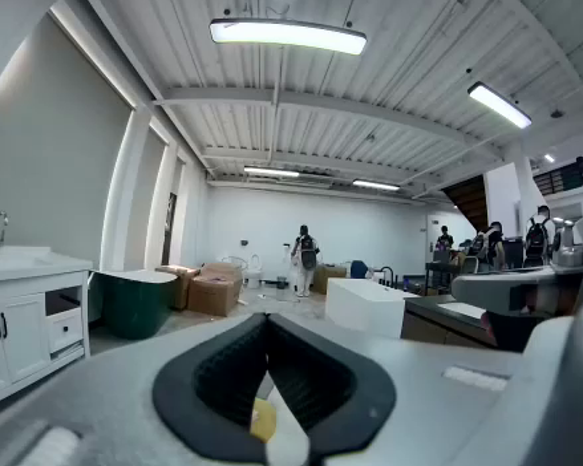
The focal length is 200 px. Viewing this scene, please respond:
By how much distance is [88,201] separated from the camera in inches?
51.24

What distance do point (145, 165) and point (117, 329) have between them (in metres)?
2.05

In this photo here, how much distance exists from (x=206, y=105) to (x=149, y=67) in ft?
3.04

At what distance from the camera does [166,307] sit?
73.60 inches

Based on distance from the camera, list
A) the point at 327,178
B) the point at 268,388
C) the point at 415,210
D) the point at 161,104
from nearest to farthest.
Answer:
the point at 268,388 < the point at 161,104 < the point at 327,178 < the point at 415,210

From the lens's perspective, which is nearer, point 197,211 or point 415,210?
point 197,211

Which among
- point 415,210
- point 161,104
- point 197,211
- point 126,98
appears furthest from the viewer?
point 415,210

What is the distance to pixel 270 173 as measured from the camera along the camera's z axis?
12.615ft

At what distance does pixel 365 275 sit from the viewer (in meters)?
4.58

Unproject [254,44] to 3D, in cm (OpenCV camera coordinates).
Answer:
(-29.0, -172.9, 138.4)

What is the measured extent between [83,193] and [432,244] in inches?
274.75

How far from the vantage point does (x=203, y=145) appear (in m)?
3.33

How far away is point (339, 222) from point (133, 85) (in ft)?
15.45

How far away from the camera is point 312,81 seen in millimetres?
1876

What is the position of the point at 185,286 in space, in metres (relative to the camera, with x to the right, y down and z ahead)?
(-1.353, 0.708, 2.343)

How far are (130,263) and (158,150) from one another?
1.68 metres

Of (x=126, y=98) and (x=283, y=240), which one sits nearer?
(x=126, y=98)

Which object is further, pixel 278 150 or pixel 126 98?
pixel 278 150

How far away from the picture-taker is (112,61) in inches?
39.33

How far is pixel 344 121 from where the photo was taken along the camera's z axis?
2.60m

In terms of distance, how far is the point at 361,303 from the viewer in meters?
2.05

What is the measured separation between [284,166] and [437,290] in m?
4.43

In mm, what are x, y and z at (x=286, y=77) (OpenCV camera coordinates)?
(-16, -1672, 1825)
